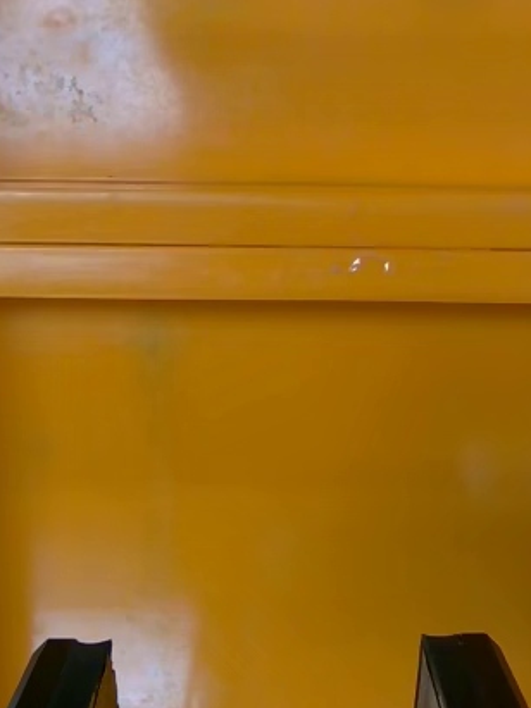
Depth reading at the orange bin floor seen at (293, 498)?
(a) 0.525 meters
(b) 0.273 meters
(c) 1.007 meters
b
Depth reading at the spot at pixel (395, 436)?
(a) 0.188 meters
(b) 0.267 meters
b
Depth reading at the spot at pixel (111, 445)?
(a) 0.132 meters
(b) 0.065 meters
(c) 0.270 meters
c
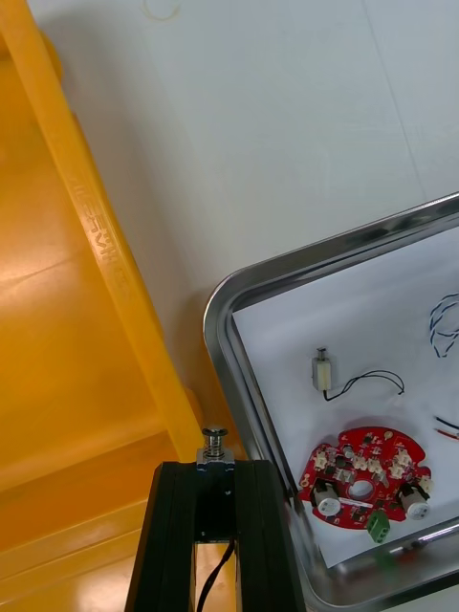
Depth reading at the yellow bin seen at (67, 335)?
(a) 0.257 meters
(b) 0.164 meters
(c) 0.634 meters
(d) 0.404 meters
a
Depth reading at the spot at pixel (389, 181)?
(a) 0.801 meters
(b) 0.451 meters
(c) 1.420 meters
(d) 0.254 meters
d
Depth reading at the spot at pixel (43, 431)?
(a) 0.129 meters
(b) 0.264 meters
b
